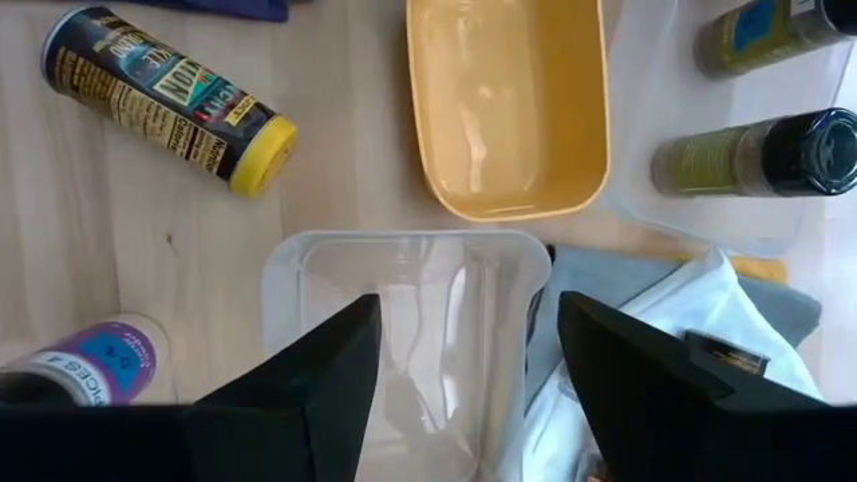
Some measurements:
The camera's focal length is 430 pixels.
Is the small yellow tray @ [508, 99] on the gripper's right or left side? right
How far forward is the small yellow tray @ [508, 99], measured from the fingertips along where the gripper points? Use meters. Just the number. 0.208
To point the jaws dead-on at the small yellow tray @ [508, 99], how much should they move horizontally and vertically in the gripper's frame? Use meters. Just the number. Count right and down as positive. (0.042, -0.042)
